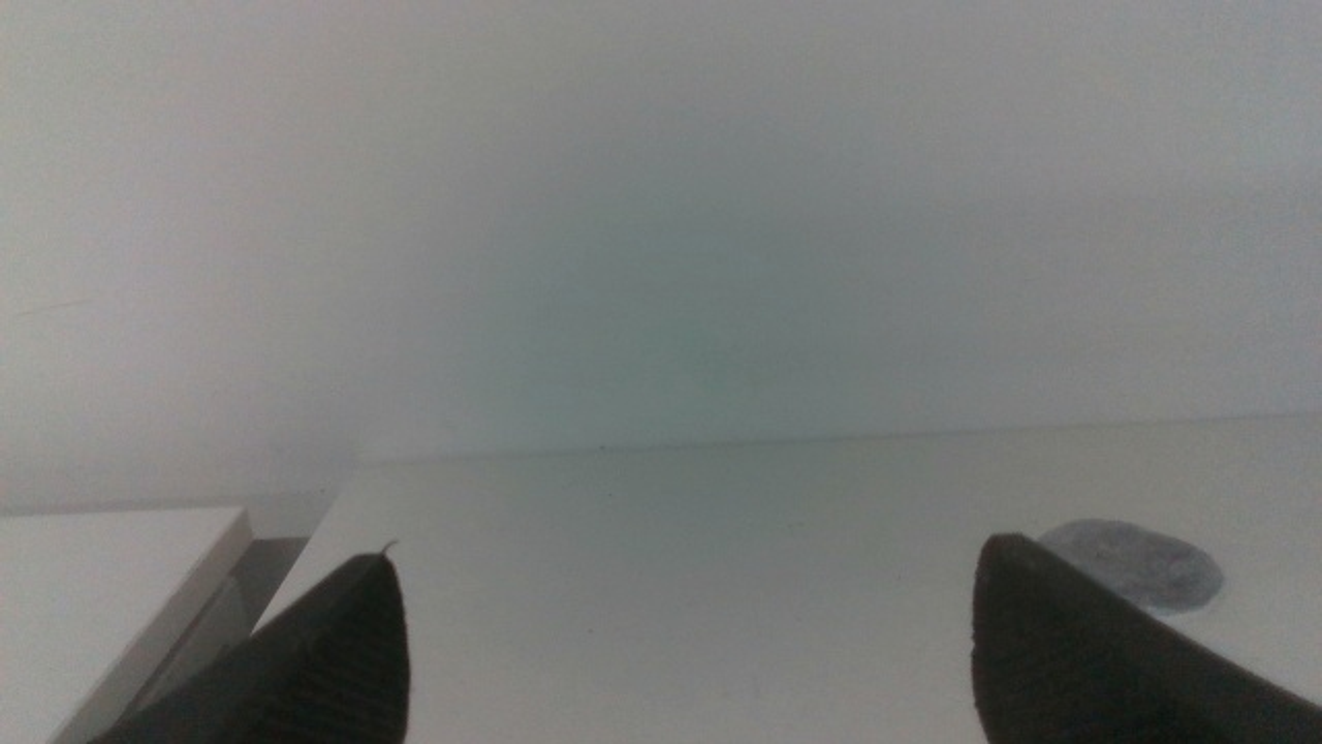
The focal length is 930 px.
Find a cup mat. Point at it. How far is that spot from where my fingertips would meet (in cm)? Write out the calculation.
Where the fingertips would meet: at (700, 601), depth ≈ 11.9 cm
Cup mat: at (1126, 563), depth ≈ 49.3 cm
Ahead = object depth - fingertip depth = 49.3 - 11.9 = 37.4 cm
Right of the fingertips ≈ 23.5 cm
Down from the fingertips ≈ 6.9 cm
Distance = sqrt(ahead^2 + right^2 + down^2) = sqrt(37.4^2 + 23.5^2 + 6.9^2) = 44.7 cm
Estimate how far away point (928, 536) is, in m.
0.541
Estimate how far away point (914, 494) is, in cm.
58.7
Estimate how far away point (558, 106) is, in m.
0.579
